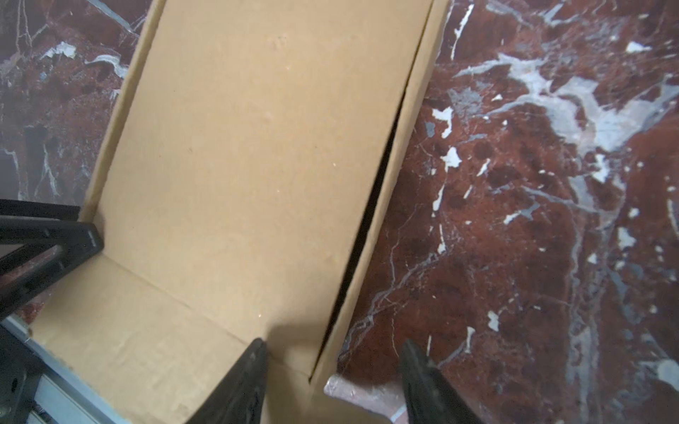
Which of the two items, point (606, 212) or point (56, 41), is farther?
point (56, 41)

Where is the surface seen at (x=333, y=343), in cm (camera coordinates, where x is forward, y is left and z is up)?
(9.9, -0.1, -5.1)

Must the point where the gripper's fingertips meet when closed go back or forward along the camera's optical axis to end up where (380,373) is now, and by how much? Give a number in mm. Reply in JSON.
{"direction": "forward", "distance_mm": 37}

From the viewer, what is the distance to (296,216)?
4.06 inches

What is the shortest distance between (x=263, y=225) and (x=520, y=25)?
0.555ft

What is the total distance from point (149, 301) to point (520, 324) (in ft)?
0.60

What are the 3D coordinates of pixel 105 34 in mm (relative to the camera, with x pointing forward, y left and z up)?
(223, 210, 157)

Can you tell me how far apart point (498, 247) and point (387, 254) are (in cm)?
5.6

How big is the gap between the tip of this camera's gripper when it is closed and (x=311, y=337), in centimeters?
0.8

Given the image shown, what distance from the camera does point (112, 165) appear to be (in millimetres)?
134

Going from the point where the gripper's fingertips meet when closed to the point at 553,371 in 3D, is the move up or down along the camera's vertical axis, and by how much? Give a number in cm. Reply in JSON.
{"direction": "down", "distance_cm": 1.9}

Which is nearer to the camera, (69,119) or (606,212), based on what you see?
(606,212)

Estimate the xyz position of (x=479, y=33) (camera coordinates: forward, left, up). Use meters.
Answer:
(0.135, -0.084, 0.096)

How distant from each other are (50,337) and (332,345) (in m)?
0.14

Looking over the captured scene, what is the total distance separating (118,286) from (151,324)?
29mm

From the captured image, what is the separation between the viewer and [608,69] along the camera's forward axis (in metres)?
0.12

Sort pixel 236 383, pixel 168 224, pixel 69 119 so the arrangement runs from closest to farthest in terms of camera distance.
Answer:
1. pixel 236 383
2. pixel 168 224
3. pixel 69 119

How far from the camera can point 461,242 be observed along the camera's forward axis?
128 millimetres

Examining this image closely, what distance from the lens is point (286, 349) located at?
0.10m

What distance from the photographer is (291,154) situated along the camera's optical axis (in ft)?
0.35

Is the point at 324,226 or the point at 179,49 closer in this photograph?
the point at 324,226

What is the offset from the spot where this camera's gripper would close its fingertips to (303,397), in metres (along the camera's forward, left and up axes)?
(0.001, 0.010, -0.018)

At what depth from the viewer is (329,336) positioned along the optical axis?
0.10m

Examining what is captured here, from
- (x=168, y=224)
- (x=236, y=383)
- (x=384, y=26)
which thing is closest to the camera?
(x=236, y=383)

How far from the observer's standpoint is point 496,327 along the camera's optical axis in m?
0.12

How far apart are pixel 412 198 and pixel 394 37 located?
74 millimetres

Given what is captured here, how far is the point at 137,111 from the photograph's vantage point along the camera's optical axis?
0.13m
